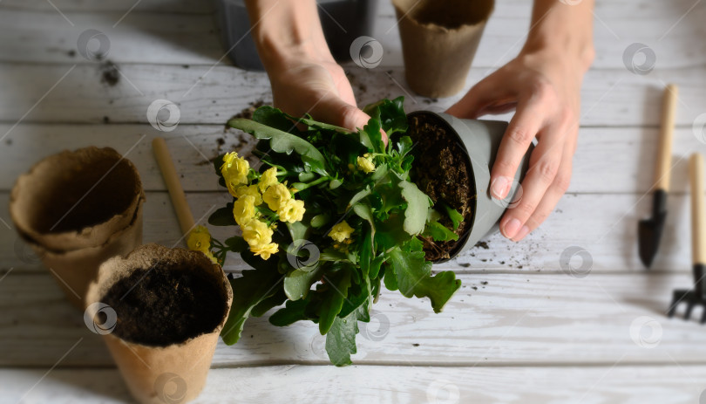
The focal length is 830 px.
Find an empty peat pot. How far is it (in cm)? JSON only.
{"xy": [79, 213], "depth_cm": 72.3}
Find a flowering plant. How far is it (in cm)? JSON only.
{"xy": [329, 223], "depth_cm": 64.2}
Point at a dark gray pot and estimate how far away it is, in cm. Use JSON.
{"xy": [480, 167], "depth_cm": 70.1}
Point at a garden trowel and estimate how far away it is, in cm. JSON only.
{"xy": [661, 181], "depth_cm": 87.8}
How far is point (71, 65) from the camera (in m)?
0.905
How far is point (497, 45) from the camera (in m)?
0.971
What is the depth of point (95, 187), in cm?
72.5
